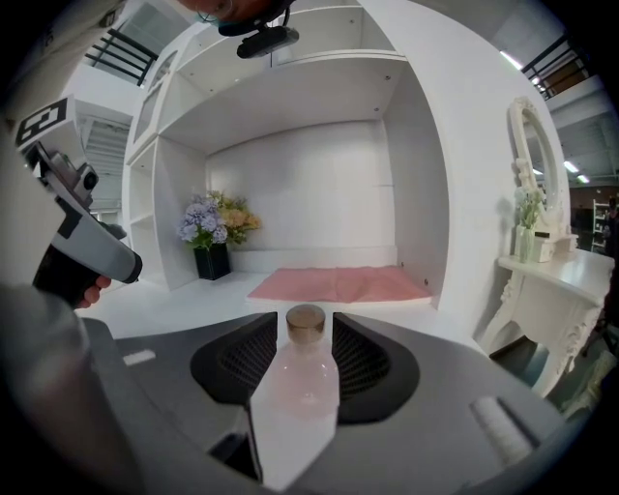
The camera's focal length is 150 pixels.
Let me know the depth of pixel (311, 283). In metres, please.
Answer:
0.355 m
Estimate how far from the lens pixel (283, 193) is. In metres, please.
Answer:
0.469 m
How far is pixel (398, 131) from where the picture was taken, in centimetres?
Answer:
28.8 cm
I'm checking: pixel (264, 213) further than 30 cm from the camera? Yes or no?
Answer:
yes
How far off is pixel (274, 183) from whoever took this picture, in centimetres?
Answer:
46.9 cm
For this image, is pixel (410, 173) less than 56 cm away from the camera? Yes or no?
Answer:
yes
